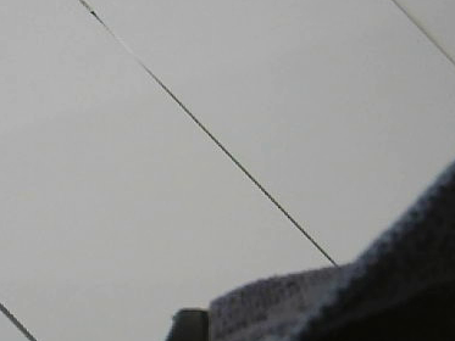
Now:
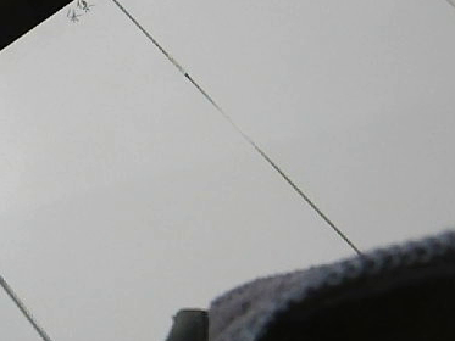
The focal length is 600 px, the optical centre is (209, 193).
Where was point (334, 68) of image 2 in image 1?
[234, 8]
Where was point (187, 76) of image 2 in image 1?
[93, 13]
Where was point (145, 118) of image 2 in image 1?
[53, 57]
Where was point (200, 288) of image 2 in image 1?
[113, 219]
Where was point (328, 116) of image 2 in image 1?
[228, 55]
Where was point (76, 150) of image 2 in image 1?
out of view
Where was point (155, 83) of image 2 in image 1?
[61, 21]
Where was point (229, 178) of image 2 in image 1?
[137, 116]
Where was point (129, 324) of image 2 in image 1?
[48, 255]
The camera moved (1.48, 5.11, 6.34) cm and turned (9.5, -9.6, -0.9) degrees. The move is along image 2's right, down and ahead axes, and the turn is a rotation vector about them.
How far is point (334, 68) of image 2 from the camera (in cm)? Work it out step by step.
Match in image 1: (234, 8)
Lens distortion: small
Corrected for the turn = (234, 8) rotated by (-9.5, 9.6, 0.9) degrees = (336, 111)
Parallax in y = 111 - 68 = 43 px
Pixels from centre = 111 - 193 = -82 px
Depth = (focal length * move down - pixels from centre * move ahead) / parallax = (600 * 5.11 - (-82) * 6.34) / 43 = (3066 - (-519.88)) / 43 = 3585.88 / 43 = 83.4 cm
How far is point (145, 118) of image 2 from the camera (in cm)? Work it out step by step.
Match in image 1: (53, 57)
Lens distortion: small
Corrected for the turn = (53, 57) rotated by (-9.5, 9.6, 0.9) degrees = (161, 160)
Parallax in y = 160 - 118 = 42 px
Pixels from centre = 160 - 193 = -33 px
Depth = (focal length * move down - pixels from centre * move ahead) / parallax = (600 * 5.11 - (-33) * 6.34) / 42 = (3066 - (-209.22)) / 42 = 3275.22 / 42 = 78.0 cm
